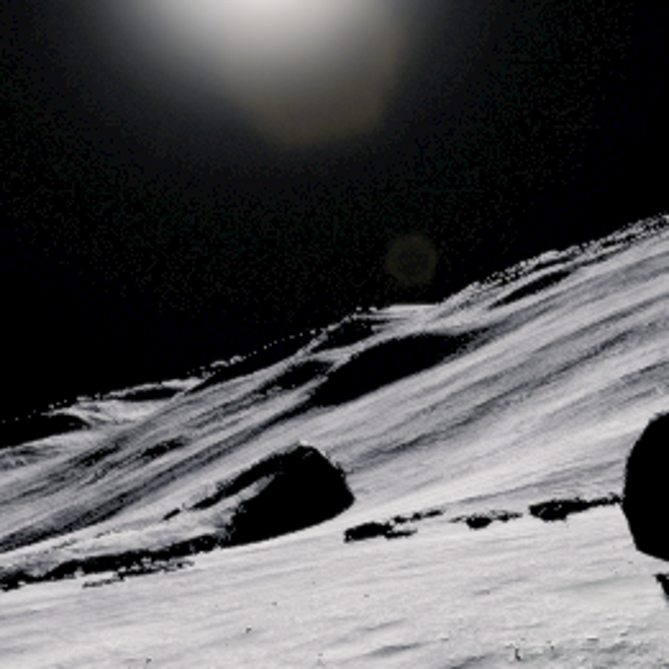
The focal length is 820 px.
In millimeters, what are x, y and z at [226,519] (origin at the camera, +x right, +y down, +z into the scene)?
(-5697, 10667, 47865)

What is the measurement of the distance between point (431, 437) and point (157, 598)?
2210 inches

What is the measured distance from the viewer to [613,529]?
1243 cm

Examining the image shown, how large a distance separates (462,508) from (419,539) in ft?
24.8

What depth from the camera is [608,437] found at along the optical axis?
3378 centimetres

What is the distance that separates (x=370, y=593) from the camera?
11.2 m

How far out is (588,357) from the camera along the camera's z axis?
244ft

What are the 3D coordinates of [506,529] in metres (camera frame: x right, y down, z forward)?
(3.54, 3.97, 16.09)

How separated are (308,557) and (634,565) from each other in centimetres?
994

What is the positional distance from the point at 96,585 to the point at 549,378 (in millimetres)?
57397

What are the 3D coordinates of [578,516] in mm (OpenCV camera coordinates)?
(5057, 3777, 16143)

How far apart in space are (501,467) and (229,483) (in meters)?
30.0

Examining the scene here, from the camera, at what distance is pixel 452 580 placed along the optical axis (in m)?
10.8

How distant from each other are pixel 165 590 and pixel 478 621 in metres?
10.4

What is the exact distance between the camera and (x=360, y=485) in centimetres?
6288

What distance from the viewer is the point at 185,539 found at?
143ft

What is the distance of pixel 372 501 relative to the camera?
52.7m

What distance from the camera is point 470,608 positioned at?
895 cm
